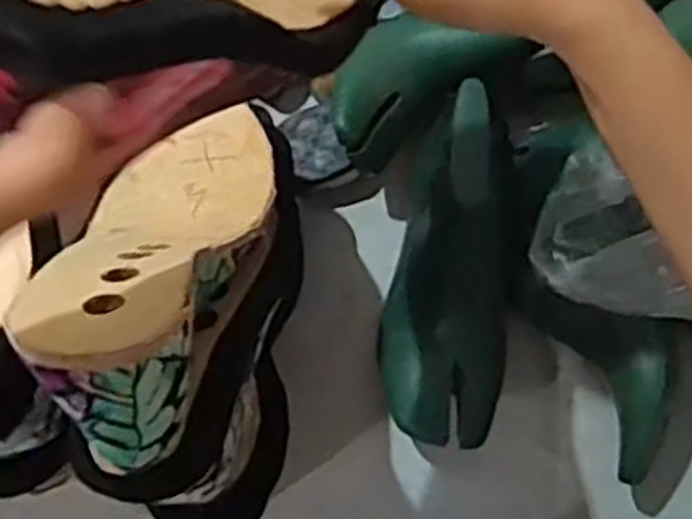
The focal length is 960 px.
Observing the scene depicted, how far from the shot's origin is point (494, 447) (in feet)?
1.964

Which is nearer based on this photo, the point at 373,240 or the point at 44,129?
the point at 44,129

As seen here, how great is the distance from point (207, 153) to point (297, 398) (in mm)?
179

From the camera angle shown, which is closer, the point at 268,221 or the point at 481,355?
the point at 268,221

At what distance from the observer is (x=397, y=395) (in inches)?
22.70

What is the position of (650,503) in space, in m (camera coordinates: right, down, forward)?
(0.188, 0.151, 0.588)

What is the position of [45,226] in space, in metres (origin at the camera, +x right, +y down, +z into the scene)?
(-0.139, -0.015, 0.452)

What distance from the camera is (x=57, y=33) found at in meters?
0.226

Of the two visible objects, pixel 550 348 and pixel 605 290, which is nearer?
pixel 605 290

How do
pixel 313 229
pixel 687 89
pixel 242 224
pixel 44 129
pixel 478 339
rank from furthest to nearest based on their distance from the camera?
pixel 313 229 → pixel 478 339 → pixel 242 224 → pixel 687 89 → pixel 44 129

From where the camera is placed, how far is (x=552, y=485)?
59.5 cm

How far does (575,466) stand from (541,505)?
0.105 feet

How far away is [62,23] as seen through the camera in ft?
0.746

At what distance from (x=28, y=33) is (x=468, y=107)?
39.7cm

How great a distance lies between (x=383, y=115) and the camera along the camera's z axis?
60.1cm

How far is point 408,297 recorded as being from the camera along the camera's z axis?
1.913 feet

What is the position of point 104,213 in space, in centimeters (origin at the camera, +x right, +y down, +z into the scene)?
(-11.8, -2.3, 47.6)

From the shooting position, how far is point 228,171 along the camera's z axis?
500 mm

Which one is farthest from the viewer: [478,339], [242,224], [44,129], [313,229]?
[313,229]

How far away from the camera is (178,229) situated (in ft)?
1.543

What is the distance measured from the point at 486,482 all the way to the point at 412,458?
4.9 centimetres

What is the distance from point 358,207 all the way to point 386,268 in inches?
1.80

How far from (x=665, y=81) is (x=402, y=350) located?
0.274 meters
